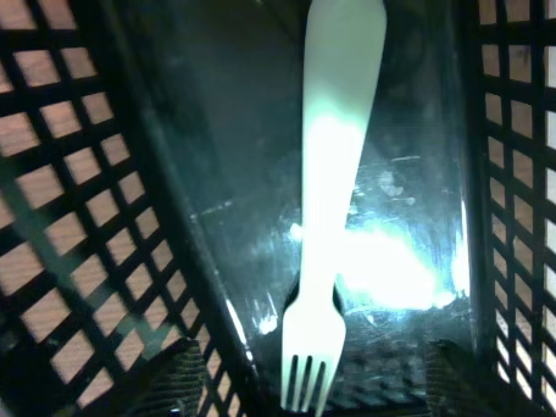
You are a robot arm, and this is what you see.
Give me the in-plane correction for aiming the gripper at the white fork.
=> 0.4 inches right and 2.9 inches up to line up with the white fork.
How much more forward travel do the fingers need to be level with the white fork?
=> Roughly 1.9 inches.
